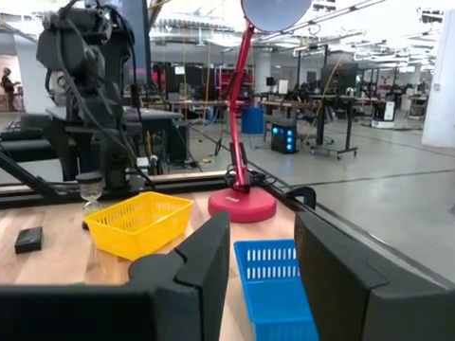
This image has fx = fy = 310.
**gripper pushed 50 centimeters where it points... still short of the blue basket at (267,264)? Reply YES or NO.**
NO.

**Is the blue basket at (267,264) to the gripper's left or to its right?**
Right.

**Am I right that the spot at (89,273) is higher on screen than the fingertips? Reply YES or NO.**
NO.

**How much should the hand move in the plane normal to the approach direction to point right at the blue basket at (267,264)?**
3.5 centimeters to the right, 20.8 centimeters down.

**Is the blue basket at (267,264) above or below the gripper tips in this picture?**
Below.

